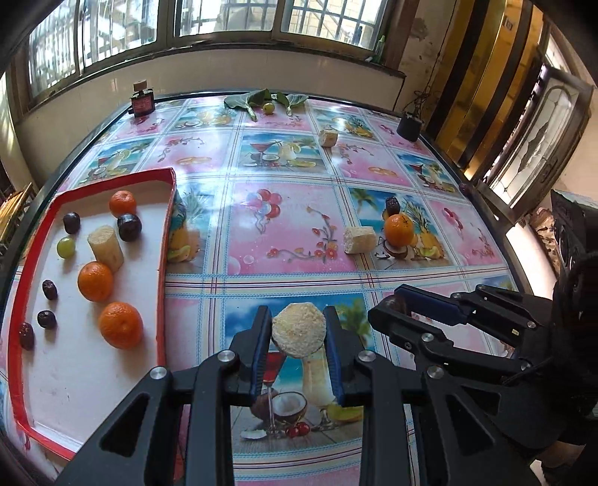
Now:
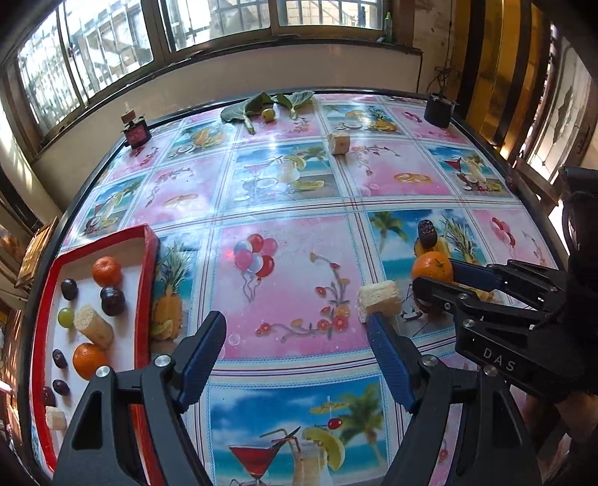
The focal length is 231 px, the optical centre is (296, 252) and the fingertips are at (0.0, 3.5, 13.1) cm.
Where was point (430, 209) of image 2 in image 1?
[395, 193]
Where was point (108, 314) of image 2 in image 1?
[123, 238]
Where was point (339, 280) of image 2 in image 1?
[329, 226]
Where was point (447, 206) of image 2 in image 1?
[408, 193]
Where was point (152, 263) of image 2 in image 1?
[172, 201]
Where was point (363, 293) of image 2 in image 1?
[350, 229]
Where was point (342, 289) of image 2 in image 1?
[331, 232]
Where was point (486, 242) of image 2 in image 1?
[437, 222]
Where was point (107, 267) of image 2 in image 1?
[127, 198]
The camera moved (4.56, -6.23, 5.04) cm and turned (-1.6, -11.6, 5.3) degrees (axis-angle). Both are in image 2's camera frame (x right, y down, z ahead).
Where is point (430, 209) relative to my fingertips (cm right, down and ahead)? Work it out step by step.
Match in image 1: (395, 193)
Lens distortion: too large to triangulate
Depth: about 21.7 cm
Right of the camera: about 14.5 cm
Down from the camera: about -4.7 cm
Offset = (right, down, depth) - fingertips = (14.5, -4.7, 21.7) - (0.0, 3.5, 13.1) = (14.5, -8.2, 8.6) cm
Would closing now pinch that exact spot? no
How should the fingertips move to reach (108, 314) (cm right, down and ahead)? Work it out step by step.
Match in image 1: (123, 238)
Lens distortion: too large to triangulate
Depth: about 15.5 cm
Right of the camera: about -17.4 cm
Down from the camera: about 5.7 cm
Offset = (right, down, depth) - fingertips = (-17.4, 5.7, 15.5) - (0.0, 3.5, 13.1) = (-17.4, 2.2, 2.4) cm
Would closing now pinch that exact spot? no
